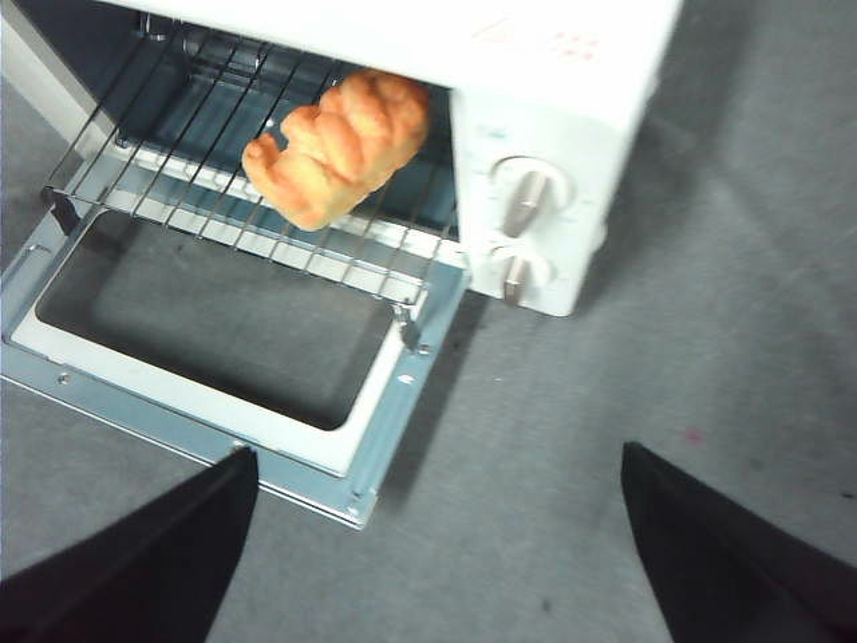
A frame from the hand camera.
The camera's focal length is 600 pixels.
To center on the bread at (364, 130), the arm must translate left.
Measured along the approach axis, the fingertips are short of the bread at (364, 130) by 234 millimetres.
In the gripper's frame, the bread at (364, 130) sits relative to its pointing line, up or down, at 49 millimetres up.
